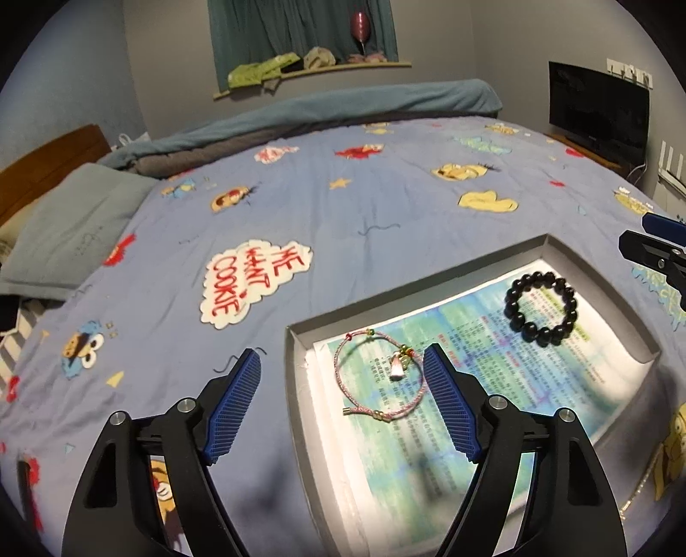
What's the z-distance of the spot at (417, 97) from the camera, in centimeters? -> 86.8 cm
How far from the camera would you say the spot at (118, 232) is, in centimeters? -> 51.0 cm
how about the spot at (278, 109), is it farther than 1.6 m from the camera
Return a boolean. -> false
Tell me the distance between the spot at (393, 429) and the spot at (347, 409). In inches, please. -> 1.5 in
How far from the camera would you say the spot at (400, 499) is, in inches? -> 4.8 in
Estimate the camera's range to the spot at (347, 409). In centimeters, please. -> 17.9 cm
